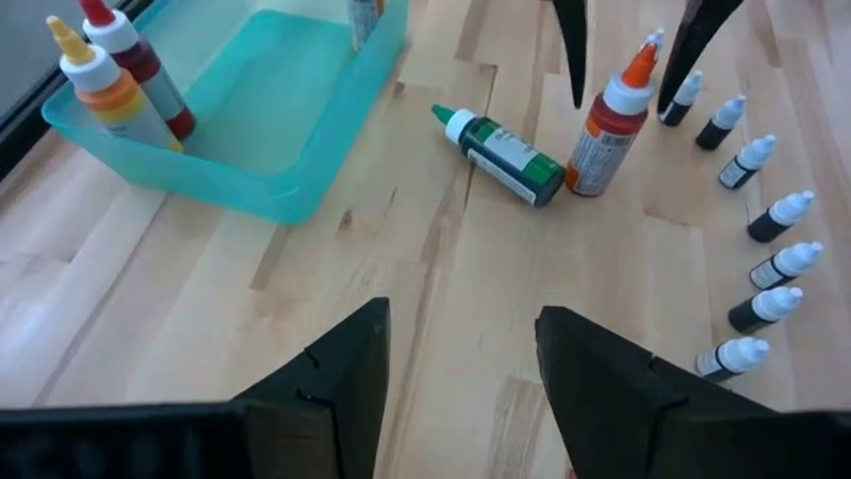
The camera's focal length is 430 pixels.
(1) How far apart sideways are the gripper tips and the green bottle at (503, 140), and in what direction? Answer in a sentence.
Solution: The lateral move that lines the hand up with the green bottle at (503, 140) is 4.3 centimeters right.
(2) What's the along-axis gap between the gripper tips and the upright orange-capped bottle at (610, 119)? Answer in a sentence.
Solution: The upright orange-capped bottle at (610, 119) lies ahead of the gripper tips, along the gripper axis, by 18.0 centimeters.
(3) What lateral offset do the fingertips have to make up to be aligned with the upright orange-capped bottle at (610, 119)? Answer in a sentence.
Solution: I need to move sideways to line up with the upright orange-capped bottle at (610, 119), and the move is 10.2 centimeters right.
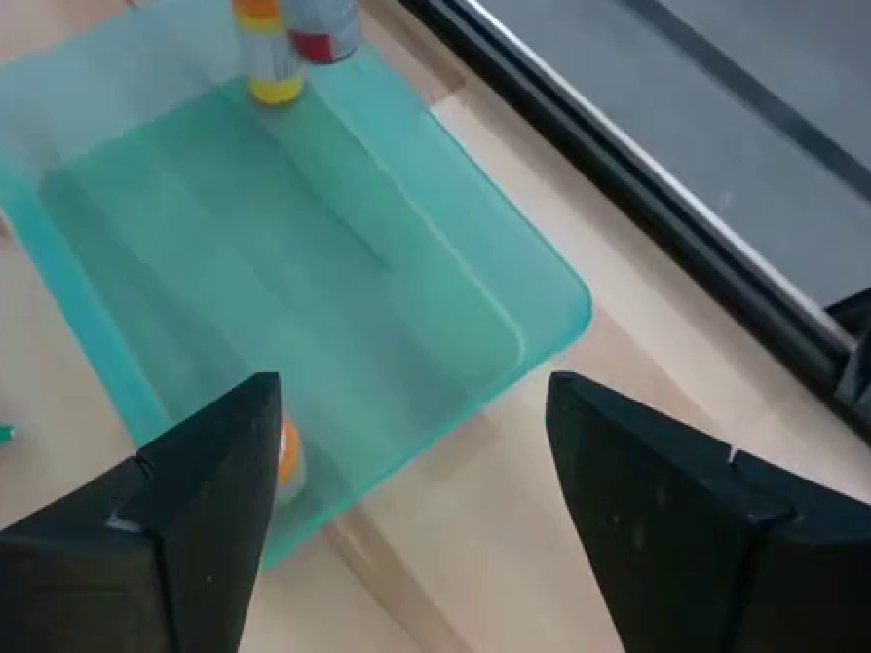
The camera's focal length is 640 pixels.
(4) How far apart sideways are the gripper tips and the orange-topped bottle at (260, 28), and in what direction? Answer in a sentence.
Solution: The lateral move that lines the hand up with the orange-topped bottle at (260, 28) is 6.6 centimeters left.
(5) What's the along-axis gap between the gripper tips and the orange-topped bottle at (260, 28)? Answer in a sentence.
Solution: The orange-topped bottle at (260, 28) lies ahead of the gripper tips, along the gripper axis, by 24.0 centimeters.
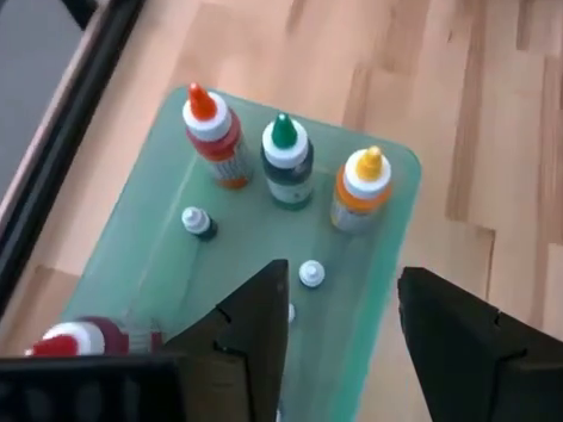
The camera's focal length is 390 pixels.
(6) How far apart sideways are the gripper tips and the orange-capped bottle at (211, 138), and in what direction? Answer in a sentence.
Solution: The lateral move that lines the hand up with the orange-capped bottle at (211, 138) is 7.3 centimeters left.
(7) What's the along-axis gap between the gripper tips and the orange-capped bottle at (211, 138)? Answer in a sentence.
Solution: The orange-capped bottle at (211, 138) lies ahead of the gripper tips, along the gripper axis, by 14.3 centimeters.
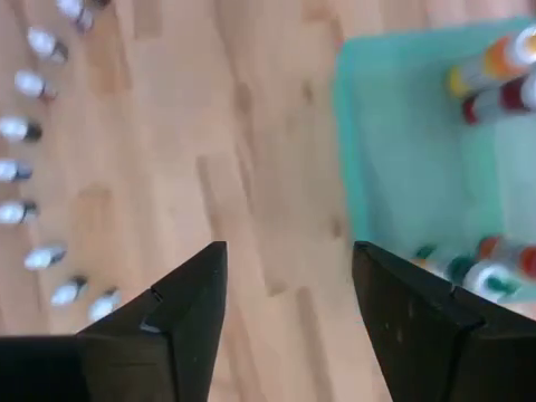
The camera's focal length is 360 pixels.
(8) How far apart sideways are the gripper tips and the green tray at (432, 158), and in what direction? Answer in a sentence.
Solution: The lateral move that lines the hand up with the green tray at (432, 158) is 16.5 centimeters right.
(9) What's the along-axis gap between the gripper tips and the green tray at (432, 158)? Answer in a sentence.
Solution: The green tray at (432, 158) lies ahead of the gripper tips, along the gripper axis, by 27.5 centimeters.
